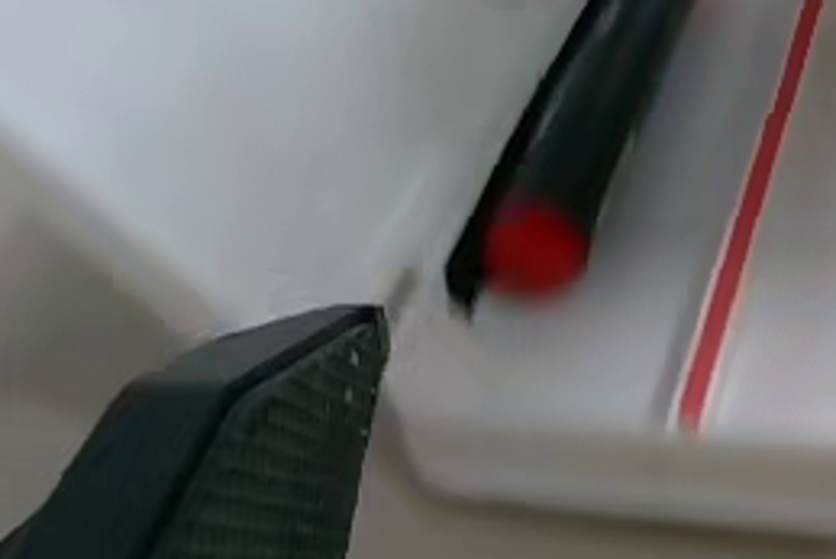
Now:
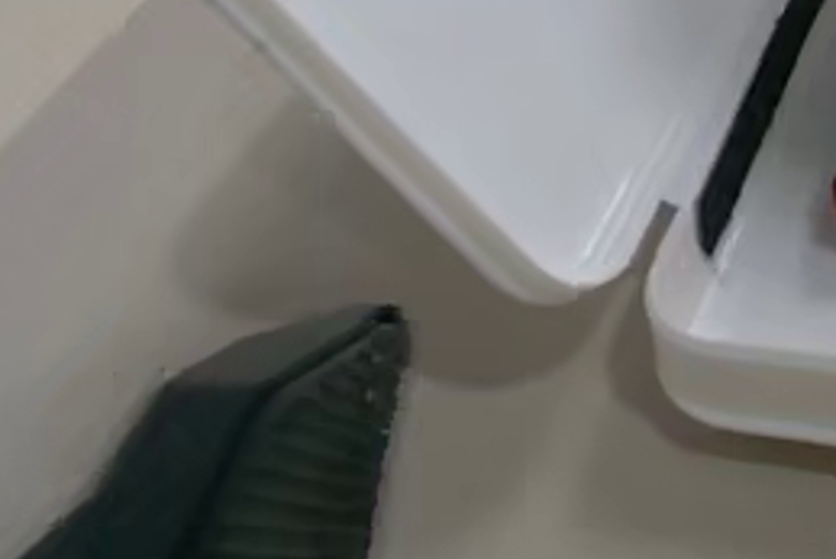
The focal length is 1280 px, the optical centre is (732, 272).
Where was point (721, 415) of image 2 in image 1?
[471, 487]
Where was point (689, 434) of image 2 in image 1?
[440, 508]
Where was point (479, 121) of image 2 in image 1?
[207, 201]
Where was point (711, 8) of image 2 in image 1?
[477, 68]
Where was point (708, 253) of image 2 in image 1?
[465, 318]
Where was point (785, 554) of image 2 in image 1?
out of view
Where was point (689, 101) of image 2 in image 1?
[448, 165]
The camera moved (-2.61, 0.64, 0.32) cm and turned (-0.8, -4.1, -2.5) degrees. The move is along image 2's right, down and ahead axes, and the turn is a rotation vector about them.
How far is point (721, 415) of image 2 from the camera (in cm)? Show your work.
Match in image 1: (471, 487)
Lens distortion: small
Without the rotation = (471, 487) rotated by (0.8, 4.1, 2.5) degrees = (557, 457)
Disparity in x = 557 − 721 = -164 px
Pixels from centre = 557 − 732 = -175 px
Depth = (focal length × move right − pixels from centre × move ahead) ÷ disparity = (1280 × (-2.61) − (-175) × 0.32) ÷ (-164) = (-3340.8 − (-56)) ÷ (-164) = -3284.8 ÷ (-164) = 20.0 cm
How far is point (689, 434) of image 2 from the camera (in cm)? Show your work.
Match in image 1: (440, 508)
Lens distortion: small
Without the rotation = (440, 508) rotated by (0.8, 4.1, 2.5) degrees = (526, 476)
Disparity in x = 526 − 689 = -163 px
Pixels from centre = 526 − 732 = -206 px
Depth = (focal length × move right − pixels from centre × move ahead) ÷ disparity = (1280 × (-2.61) − (-206) × 0.32) ÷ (-163) = (-3340.8 − (-65.92)) ÷ (-163) = -3274.88 ÷ (-163) = 20.1 cm
